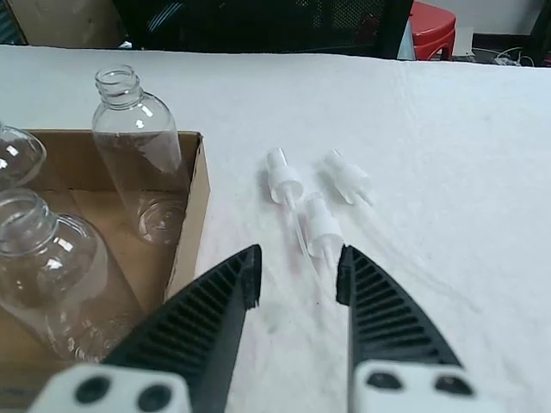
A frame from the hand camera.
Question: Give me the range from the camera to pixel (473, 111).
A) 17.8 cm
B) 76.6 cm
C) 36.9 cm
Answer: C) 36.9 cm

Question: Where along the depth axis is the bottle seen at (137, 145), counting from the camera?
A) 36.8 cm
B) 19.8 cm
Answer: B) 19.8 cm

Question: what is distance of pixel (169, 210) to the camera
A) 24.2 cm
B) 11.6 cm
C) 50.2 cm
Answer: A) 24.2 cm

